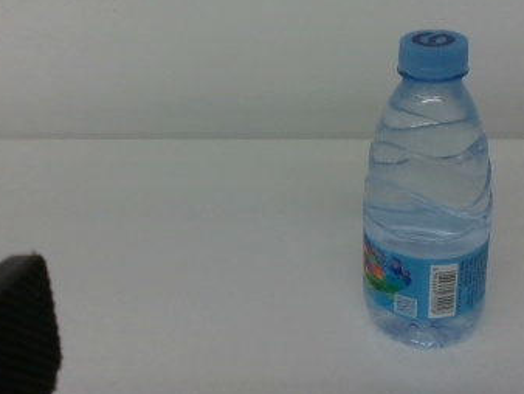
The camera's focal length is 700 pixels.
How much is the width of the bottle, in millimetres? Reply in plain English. To fit around the bottle, the fingers should spread 62 mm.
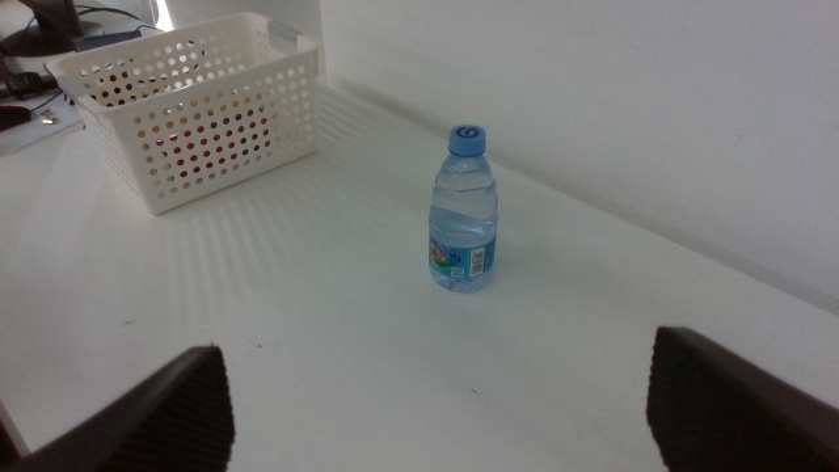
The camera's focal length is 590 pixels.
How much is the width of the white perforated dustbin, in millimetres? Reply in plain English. To fit around the white perforated dustbin, the fingers should spread 262 mm.
